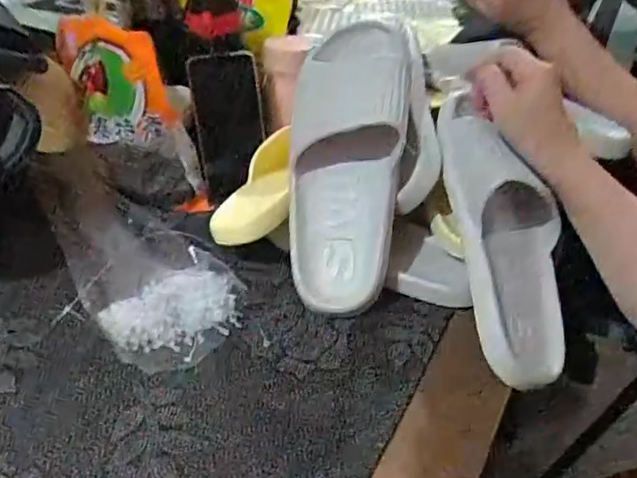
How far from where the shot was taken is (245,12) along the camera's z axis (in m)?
0.756

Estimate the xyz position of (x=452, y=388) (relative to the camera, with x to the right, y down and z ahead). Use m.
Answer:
(0.109, 0.123, 0.480)

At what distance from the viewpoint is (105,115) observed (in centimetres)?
64.3

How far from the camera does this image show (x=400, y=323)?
0.538 m

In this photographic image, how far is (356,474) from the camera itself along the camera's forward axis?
41.9 centimetres

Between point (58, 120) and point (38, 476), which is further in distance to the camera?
point (58, 120)

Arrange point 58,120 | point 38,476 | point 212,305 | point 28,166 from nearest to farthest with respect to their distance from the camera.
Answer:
point 38,476, point 212,305, point 28,166, point 58,120

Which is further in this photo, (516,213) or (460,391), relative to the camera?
(516,213)

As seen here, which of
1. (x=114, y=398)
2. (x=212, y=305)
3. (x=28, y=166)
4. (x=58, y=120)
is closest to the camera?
(x=114, y=398)

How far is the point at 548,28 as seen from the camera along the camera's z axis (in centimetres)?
74.6

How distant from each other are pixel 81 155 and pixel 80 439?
0.344 meters

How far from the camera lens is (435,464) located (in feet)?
1.395

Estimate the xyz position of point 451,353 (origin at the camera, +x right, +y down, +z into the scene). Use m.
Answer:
(0.116, 0.099, 0.511)

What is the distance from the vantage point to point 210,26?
670 mm

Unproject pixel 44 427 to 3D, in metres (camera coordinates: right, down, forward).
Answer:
(-0.208, 0.143, 0.446)

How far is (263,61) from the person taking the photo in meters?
0.705

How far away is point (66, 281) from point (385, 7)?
30.21 inches

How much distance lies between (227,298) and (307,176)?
5.43 inches

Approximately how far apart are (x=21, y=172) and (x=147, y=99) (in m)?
0.146

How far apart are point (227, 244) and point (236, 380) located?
148 mm

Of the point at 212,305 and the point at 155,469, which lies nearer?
the point at 155,469

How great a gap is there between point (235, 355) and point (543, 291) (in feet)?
0.907

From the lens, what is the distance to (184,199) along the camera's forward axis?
706 mm
